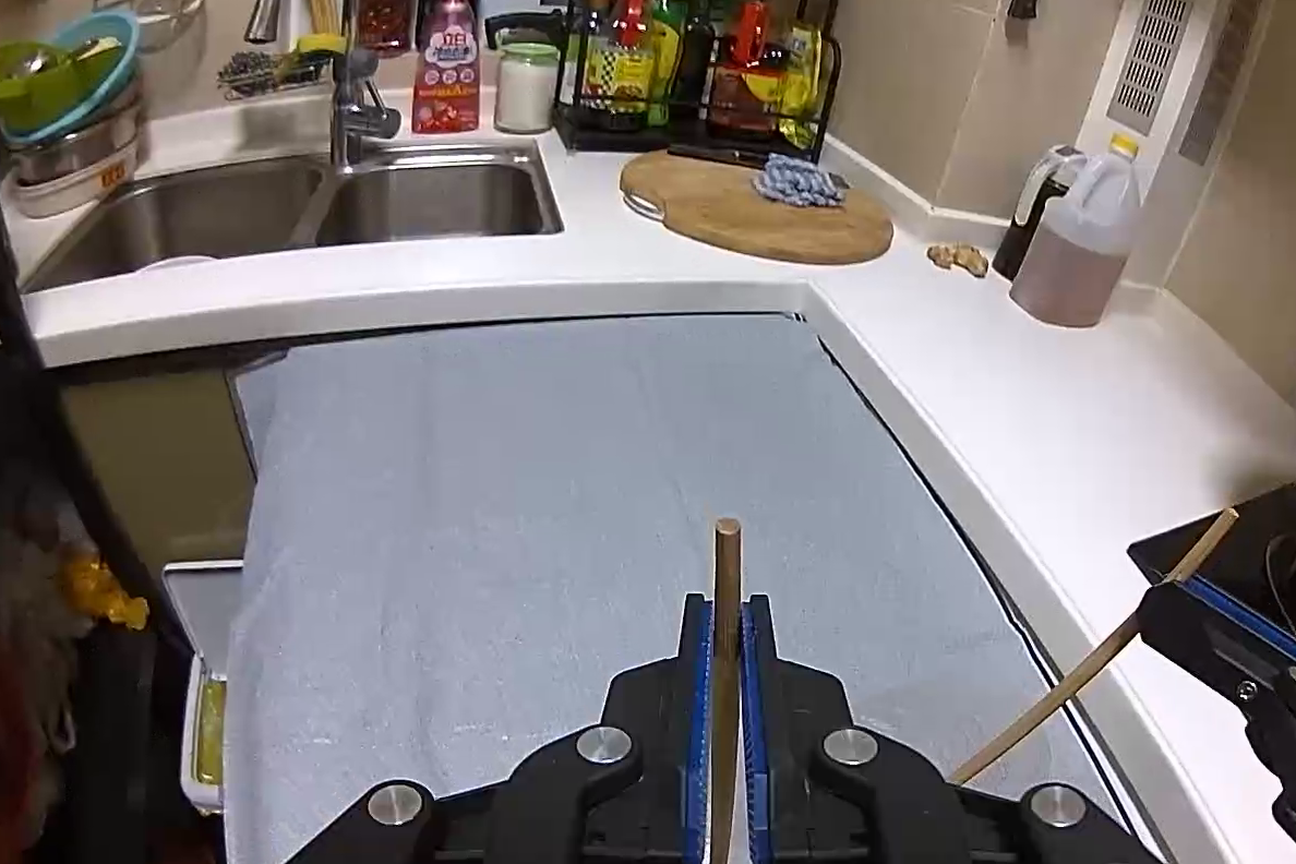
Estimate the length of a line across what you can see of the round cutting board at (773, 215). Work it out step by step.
Actual size ≈ 33.2 cm
Edge pixels: (621, 185), (890, 239)
Size in the image = √((890 − 621)² + (239 − 185)²) = 274 px
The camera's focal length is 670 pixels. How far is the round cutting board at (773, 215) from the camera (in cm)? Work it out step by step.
Depth = focal length × actual size / size in the image = 670 × 33.2 / 274 = 81.2 cm
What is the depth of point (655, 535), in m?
0.44
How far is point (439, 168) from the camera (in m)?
0.82
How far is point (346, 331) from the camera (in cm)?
52.4
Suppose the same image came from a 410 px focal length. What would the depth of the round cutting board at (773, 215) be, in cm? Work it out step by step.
Depth = focal length × actual size / size in the image = 410 × 33.2 / 274 = 49.7 cm
